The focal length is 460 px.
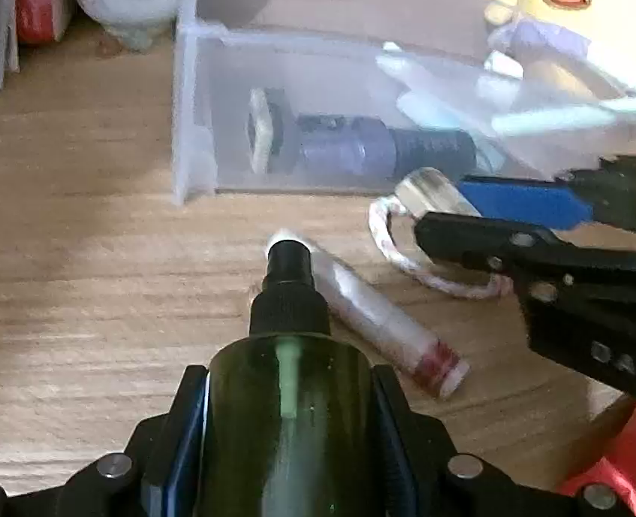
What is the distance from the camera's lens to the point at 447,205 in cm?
18.0

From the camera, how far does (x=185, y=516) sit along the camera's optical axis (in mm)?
75

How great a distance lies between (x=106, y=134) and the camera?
0.681ft

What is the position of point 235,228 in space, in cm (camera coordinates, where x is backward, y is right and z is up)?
(-18.6, -3.4, 1.2)

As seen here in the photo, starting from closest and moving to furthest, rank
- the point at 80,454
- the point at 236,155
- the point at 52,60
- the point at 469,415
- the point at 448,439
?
the point at 448,439, the point at 80,454, the point at 469,415, the point at 236,155, the point at 52,60

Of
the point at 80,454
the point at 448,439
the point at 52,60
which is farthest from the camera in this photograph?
the point at 52,60

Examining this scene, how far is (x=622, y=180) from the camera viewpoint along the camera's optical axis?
5.71 inches

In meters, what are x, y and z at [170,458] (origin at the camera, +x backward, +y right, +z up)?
(-0.078, -0.028, -0.038)

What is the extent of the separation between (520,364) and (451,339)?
0.03 meters

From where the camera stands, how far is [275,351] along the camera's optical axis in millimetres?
98

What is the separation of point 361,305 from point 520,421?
0.08 meters

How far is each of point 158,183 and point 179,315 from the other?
0.07 metres

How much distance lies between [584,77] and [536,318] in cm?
29.8

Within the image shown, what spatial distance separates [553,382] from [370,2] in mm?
262

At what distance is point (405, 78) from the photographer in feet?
0.54

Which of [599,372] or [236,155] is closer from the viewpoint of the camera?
[599,372]

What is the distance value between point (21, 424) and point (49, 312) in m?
0.04

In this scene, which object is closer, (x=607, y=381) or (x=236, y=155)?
(x=607, y=381)

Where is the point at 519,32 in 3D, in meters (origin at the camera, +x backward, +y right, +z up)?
(-0.319, 0.167, 0.183)

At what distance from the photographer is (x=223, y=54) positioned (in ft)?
0.46

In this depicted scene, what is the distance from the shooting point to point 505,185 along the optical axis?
173 millimetres

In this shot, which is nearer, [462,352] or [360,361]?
[360,361]

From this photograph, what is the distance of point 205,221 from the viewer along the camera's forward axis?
185 mm
